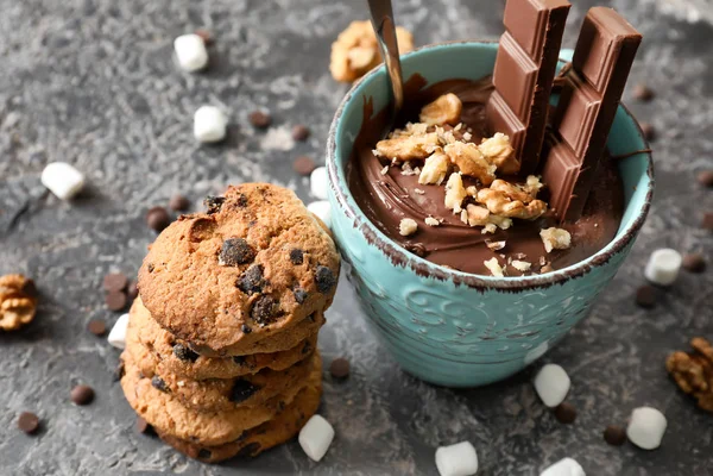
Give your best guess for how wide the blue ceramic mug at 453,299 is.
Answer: about 3.7 inches
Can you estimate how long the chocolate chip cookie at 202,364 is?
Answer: about 2.2 inches
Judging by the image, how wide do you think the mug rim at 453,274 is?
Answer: about 3.3 inches
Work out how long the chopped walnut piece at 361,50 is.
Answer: about 1.3 inches
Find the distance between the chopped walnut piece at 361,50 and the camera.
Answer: about 19.1 inches
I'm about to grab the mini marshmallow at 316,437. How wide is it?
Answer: about 0.4 inches
